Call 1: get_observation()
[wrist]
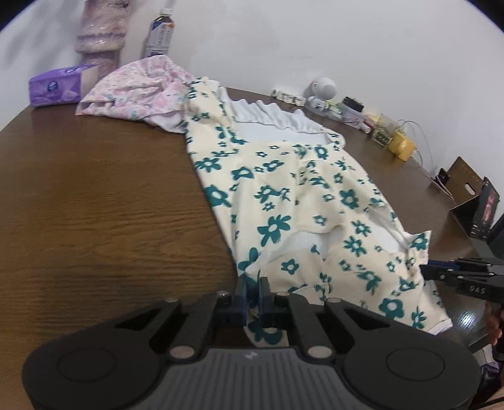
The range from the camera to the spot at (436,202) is 553 millimeters.
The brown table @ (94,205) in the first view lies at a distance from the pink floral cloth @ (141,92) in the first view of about 237 millimeters.
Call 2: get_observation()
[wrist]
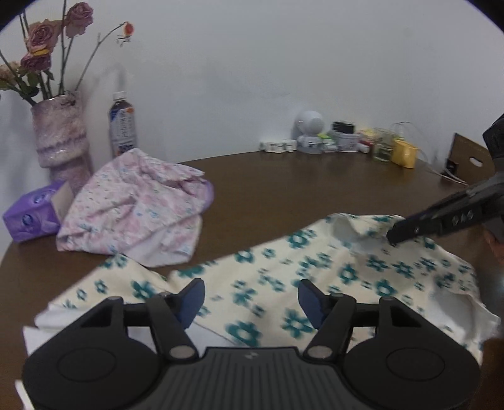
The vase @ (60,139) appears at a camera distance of 328 millimeters.
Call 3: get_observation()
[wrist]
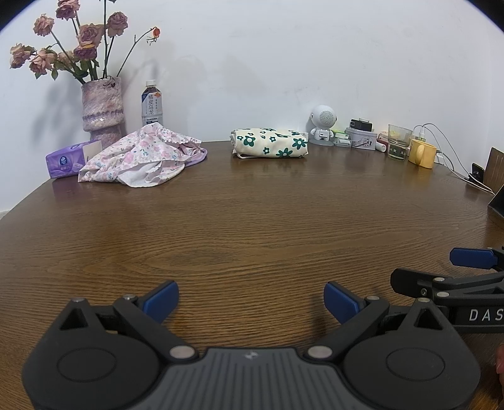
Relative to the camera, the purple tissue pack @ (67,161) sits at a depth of 422 millimeters.
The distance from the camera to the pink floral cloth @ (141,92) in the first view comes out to 312 millimeters.
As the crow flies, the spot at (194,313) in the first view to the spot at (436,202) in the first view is 751 millimeters.
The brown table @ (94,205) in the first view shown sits 194 millimeters from the camera.
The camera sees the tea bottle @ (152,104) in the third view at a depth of 552 millimeters.
